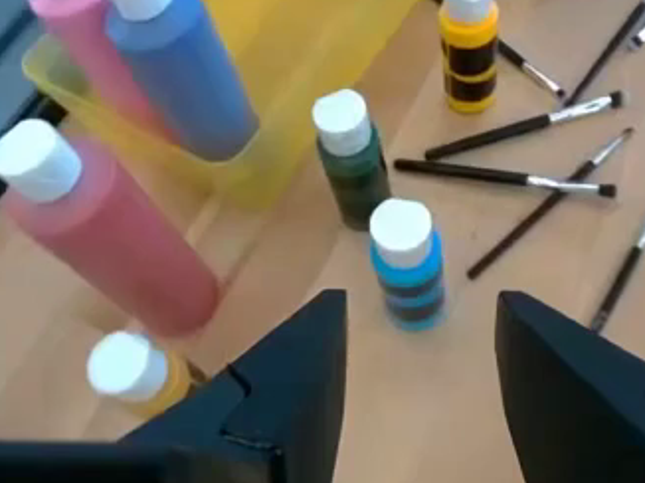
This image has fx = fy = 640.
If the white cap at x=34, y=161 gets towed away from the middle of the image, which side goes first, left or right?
Left

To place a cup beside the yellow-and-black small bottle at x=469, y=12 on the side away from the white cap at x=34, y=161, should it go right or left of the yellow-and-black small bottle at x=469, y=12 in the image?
Right

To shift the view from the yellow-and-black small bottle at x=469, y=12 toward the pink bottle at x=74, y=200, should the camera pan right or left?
Left

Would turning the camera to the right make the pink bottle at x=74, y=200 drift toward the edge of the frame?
Yes

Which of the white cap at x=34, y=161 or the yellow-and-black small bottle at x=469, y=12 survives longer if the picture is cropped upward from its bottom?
The yellow-and-black small bottle

